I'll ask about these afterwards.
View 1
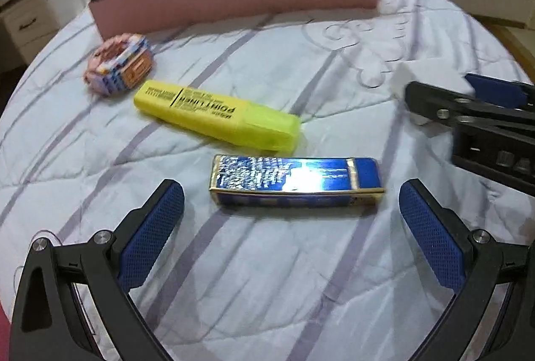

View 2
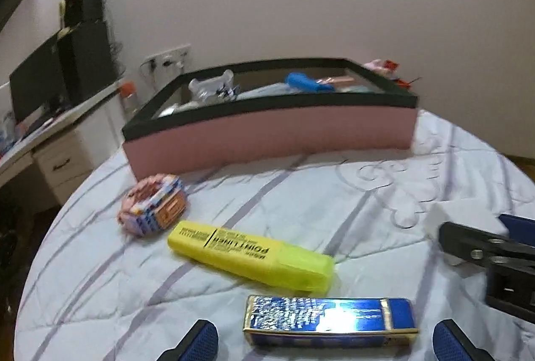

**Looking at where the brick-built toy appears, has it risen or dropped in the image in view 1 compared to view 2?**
risen

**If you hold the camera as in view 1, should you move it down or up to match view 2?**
up

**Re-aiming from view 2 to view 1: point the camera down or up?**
down

